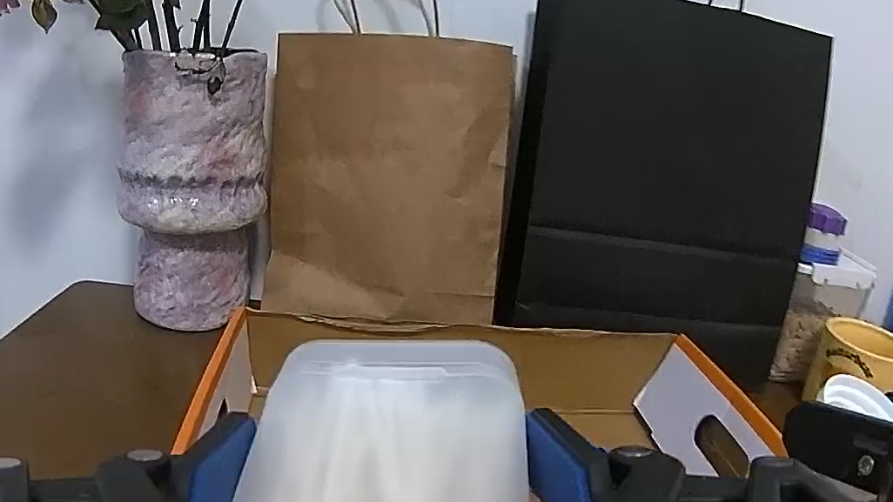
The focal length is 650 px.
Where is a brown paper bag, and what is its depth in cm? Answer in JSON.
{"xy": [387, 175], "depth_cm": 54.2}
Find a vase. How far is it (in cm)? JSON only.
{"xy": [194, 112], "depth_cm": 47.7}
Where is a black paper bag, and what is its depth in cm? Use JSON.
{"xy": [673, 120], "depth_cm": 47.0}
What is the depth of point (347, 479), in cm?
12.5
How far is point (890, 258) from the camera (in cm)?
60.1
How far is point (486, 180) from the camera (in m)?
0.54
